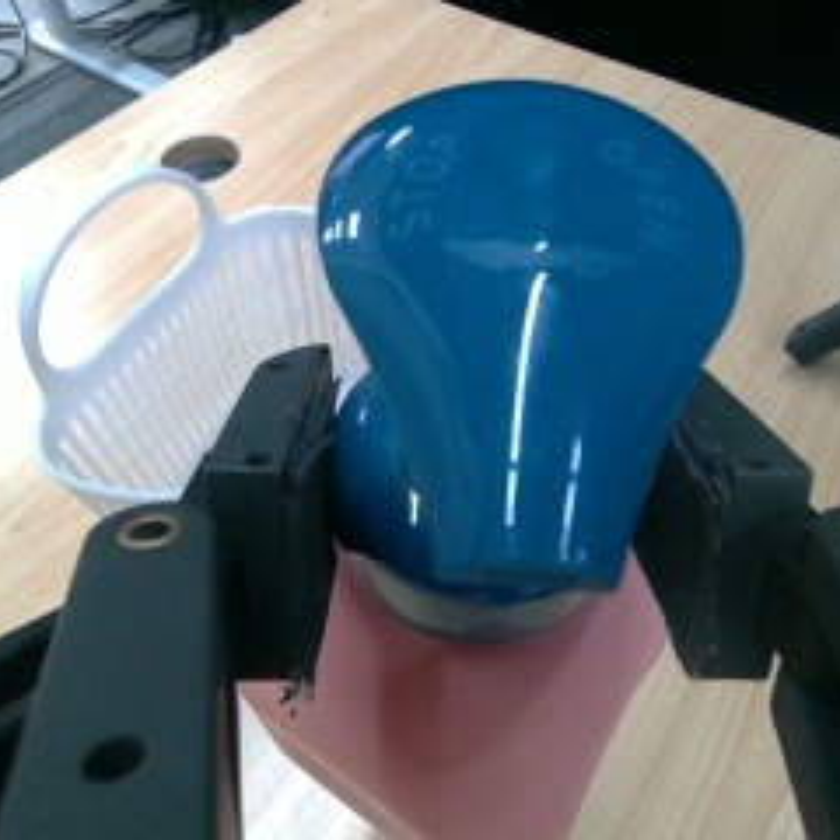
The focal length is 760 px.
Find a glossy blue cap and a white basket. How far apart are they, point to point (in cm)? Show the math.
Glossy blue cap: pixel (533, 225), depth ≈ 7.5 cm
White basket: pixel (239, 306), depth ≈ 30.8 cm
Difference in the image plane ≈ 9.1 cm
Depth difference = 30.8 − 7.5 = 23.3 cm
Total distance = √(difference in the image plane² + depth difference²) = √(9.1² + 23.3²) = 25.0 cm
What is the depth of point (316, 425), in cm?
9.7
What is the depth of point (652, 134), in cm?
8.2
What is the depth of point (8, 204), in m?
0.451
